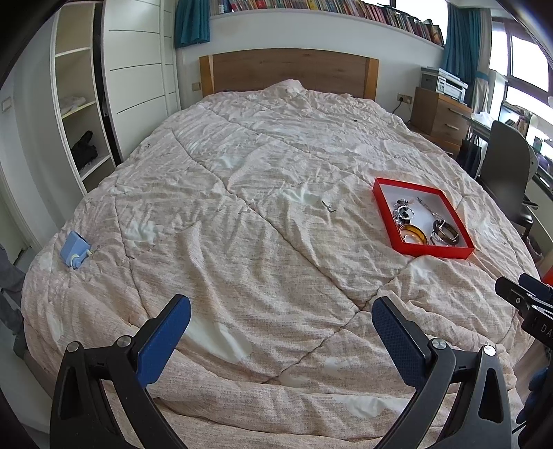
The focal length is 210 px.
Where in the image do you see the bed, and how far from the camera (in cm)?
(241, 214), 39.7 cm

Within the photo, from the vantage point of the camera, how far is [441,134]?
1.345m

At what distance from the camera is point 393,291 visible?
0.935 feet

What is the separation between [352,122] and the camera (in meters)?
0.956

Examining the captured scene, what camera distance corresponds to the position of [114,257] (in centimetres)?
32.9

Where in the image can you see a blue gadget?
(75,249)

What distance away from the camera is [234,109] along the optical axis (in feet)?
3.571

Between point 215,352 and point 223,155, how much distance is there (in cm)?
56.3

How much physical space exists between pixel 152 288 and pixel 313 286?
0.831ft

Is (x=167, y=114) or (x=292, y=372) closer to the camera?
(x=292, y=372)

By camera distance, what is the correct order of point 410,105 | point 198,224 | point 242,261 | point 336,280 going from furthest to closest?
point 410,105 → point 198,224 → point 242,261 → point 336,280

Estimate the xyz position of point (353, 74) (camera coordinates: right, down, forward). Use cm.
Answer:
(62.7, -139.9, 137.7)

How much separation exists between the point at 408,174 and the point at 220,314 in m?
0.598

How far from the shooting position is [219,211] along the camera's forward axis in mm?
400

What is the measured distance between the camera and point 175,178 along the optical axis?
531 millimetres

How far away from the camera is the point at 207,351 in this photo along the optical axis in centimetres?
22.3

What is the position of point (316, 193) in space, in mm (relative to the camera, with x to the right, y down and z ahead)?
(79, -93, 459)

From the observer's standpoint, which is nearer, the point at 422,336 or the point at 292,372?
the point at 422,336

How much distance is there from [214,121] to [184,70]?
1198mm
